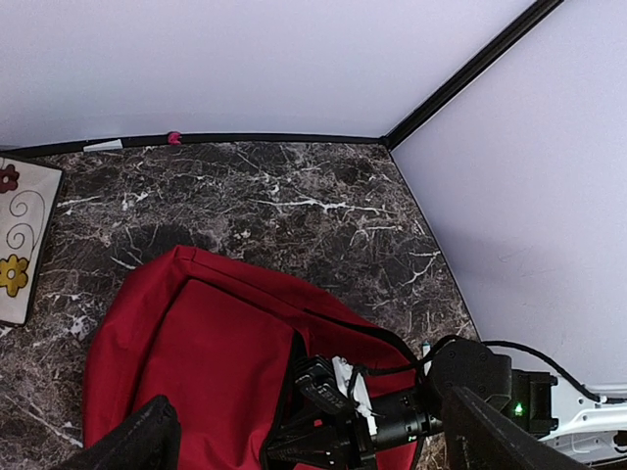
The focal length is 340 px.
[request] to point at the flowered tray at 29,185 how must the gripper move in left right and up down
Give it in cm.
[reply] 35.2 left and 1.5 up
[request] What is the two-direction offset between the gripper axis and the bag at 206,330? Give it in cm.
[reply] 11.1 left and 14.6 down
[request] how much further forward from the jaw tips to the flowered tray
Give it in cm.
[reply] 25.6
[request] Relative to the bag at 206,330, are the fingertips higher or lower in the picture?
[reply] lower
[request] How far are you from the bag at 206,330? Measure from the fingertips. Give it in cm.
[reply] 27.9
